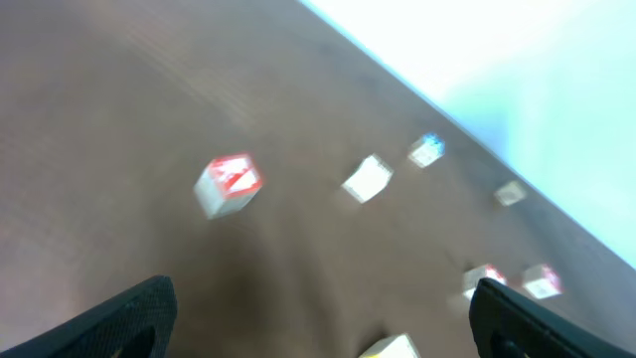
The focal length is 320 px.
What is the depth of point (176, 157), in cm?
24.8
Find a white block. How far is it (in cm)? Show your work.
Position in the image: (542, 281)
Edges: (536, 265), (545, 298)
Size in the image = sqrt((545 - 536)**2 + (298 - 265)**2) = 34 px
True size ~ 4.5 cm
Distance from the camera = focal length * true size / size in the image = 320 * 4.5 / 34 = 42.4 cm
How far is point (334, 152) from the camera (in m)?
0.362
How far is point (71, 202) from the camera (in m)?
0.192
